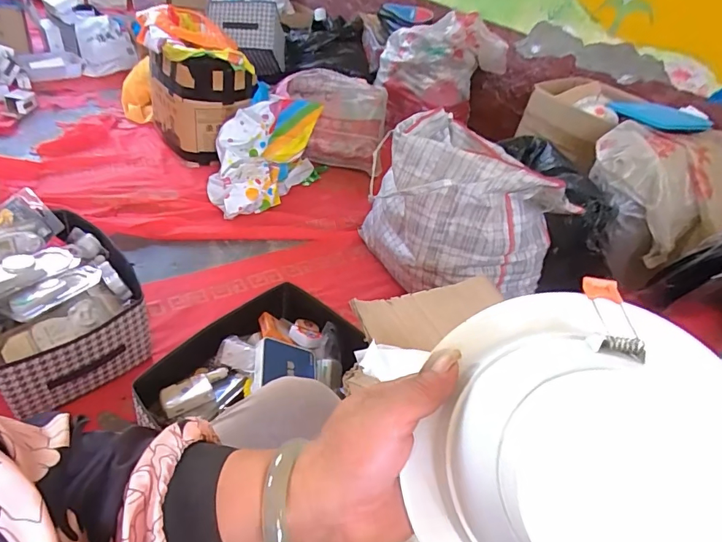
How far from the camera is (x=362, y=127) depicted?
176.7 cm

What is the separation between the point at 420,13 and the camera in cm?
223.5

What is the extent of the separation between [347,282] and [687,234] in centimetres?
118.2

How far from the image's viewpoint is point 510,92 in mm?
2177

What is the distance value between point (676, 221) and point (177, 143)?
5.669ft

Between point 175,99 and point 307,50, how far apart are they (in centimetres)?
86.6

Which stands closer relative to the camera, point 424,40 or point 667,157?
point 667,157

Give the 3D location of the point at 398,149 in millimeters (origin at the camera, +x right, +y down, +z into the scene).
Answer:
(84, -294, 1099)

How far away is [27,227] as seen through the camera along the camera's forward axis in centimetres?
96.1

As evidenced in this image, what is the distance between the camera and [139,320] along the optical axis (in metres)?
0.898

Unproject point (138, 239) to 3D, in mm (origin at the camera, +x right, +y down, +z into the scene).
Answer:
(-693, -98, 1307)

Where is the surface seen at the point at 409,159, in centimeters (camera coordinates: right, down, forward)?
(10.9, -26.7, 109.5)

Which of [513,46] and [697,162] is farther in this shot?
[513,46]

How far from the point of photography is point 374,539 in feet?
0.808

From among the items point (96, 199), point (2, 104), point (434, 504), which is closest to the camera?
point (434, 504)

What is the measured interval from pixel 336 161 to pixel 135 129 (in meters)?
0.967

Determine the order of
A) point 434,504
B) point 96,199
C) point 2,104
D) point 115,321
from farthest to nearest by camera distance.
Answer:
point 2,104, point 96,199, point 115,321, point 434,504

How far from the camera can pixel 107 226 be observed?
1.292m

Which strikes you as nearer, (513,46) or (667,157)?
(667,157)

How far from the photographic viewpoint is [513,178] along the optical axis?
1.002 metres

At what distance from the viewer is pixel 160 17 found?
1.666 metres

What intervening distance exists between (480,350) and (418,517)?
0.321ft

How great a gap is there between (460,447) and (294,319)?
2.506 feet
